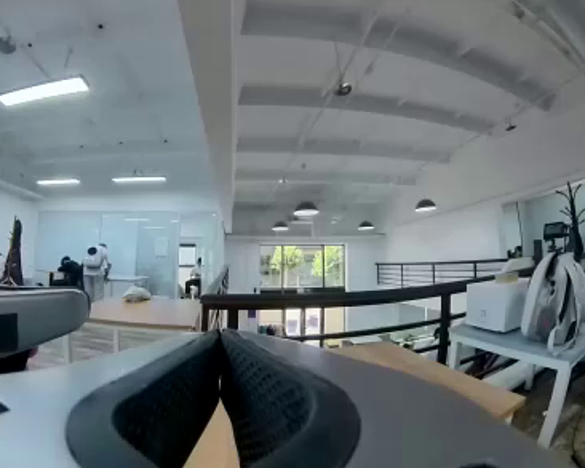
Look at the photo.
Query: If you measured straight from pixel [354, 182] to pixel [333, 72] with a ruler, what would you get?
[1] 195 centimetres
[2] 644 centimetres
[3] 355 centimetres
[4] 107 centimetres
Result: 3
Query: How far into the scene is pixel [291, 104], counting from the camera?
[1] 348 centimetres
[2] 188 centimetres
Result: 1
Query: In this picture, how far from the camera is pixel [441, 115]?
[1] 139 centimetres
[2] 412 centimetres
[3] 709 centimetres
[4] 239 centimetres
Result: 2
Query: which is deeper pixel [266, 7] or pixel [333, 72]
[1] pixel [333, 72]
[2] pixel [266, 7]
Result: 1
